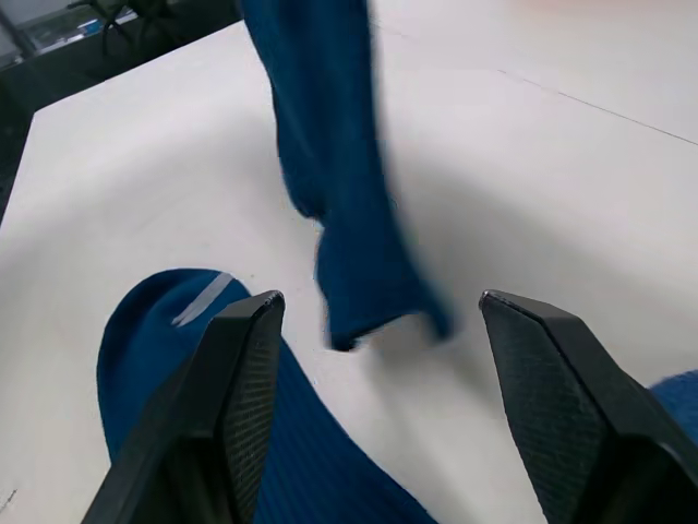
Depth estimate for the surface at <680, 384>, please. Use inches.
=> around 5.0 in
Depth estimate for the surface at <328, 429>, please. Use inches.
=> around 5.9 in
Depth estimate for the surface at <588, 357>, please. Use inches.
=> around 2.6 in
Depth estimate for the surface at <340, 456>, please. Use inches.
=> around 5.6 in
